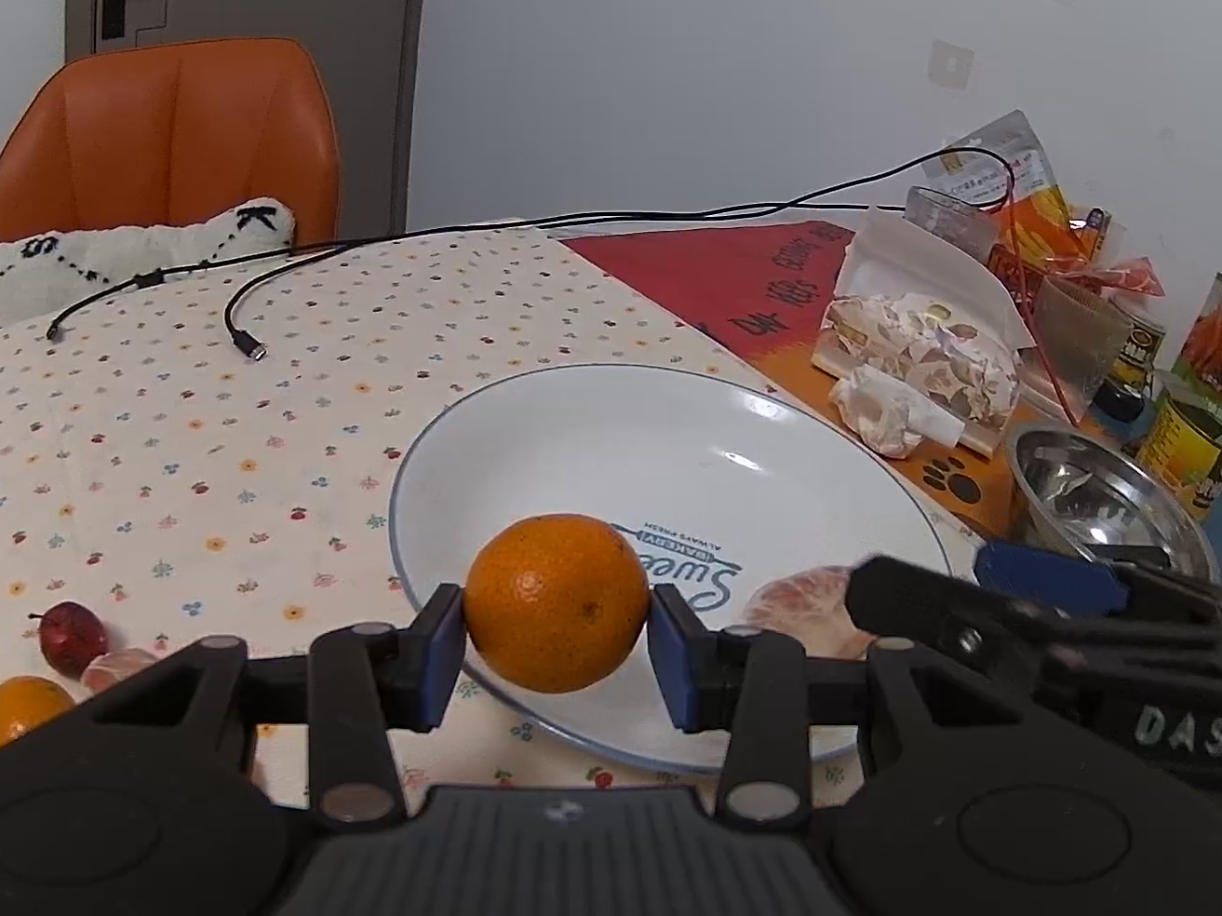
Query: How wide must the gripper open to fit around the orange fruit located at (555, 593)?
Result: 3.9 centimeters
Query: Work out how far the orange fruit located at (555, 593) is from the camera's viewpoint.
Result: 13.6 centimeters
